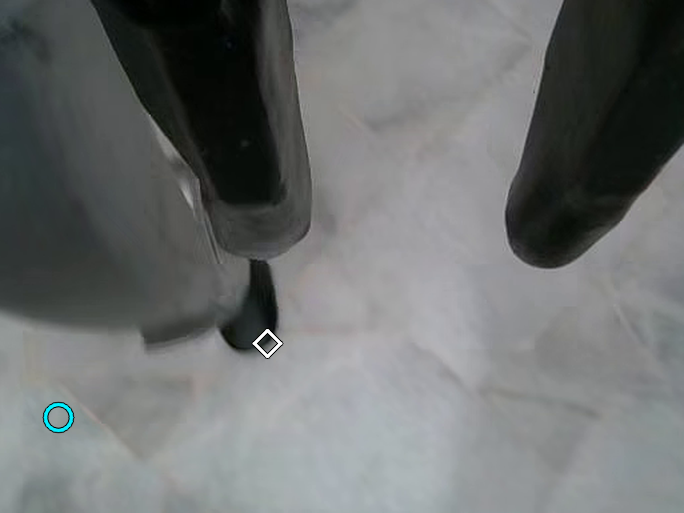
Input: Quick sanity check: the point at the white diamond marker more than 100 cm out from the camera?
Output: No.
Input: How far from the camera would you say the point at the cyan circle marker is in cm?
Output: 57.8
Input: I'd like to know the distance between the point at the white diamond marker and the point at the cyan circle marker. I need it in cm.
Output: 23.4
